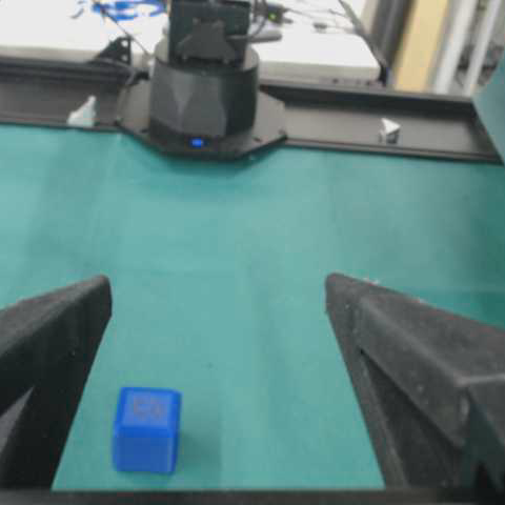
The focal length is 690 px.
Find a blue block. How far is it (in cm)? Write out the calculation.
Position in the image: (146, 421)
Edge pixels: (143, 471), (148, 388)
Apparent size = √((148 - 143)² + (471 - 388)²) = 83 px
Actual size ≈ 5.1 cm
Distance = focal length × actual size / apparent size = 690 × 5.1 / 83 = 42.4 cm
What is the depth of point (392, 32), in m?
1.67
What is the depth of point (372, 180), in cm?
72.1
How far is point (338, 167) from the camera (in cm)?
73.3
